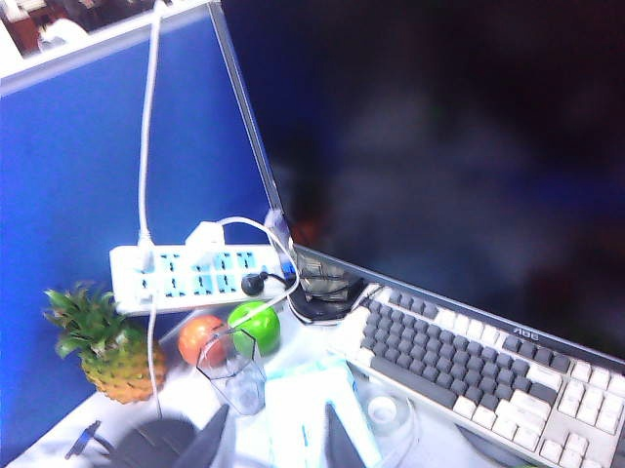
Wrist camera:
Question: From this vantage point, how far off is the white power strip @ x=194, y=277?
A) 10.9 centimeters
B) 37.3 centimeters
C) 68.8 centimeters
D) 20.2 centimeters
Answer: C

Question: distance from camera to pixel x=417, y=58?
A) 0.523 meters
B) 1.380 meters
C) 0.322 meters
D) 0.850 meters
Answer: C

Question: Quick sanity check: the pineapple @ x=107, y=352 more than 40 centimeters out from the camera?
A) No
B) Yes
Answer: B

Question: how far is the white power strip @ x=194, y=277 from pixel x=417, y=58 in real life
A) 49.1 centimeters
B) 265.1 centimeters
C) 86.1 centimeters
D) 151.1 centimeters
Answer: A

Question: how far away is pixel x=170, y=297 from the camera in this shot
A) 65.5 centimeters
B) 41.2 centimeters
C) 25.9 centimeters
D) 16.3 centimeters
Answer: A

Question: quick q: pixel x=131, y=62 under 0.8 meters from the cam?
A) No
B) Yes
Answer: B

